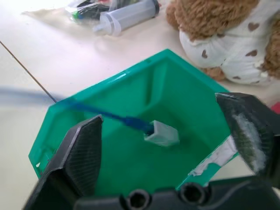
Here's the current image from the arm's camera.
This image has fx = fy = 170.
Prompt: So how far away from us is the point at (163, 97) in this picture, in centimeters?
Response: 23.0 cm

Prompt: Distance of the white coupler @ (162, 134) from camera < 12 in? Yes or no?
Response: yes

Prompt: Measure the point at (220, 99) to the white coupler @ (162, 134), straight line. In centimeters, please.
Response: 9.4 cm

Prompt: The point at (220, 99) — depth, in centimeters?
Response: 9.8 cm

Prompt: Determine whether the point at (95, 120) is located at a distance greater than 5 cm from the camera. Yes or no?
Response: yes

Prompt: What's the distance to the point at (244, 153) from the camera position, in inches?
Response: 3.1 in

